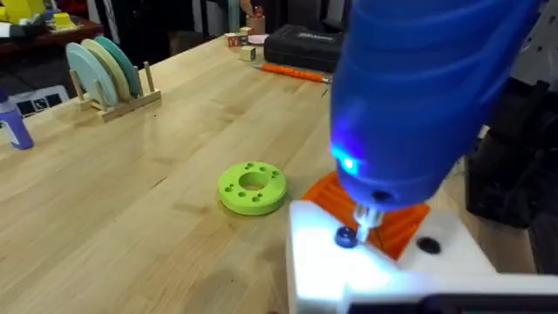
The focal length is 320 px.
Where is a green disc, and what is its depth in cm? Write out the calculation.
Position in the image: (253, 181)
Edges: (219, 188), (286, 188)
Size in the image = 286 - 219 = 67 px
True size ~ 8.5 cm
Distance = focal length * true size / size in the image = 320 * 8.5 / 67 = 40.6 cm
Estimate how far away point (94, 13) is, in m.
2.48
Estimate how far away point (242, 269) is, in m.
0.33
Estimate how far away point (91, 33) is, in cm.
138.2
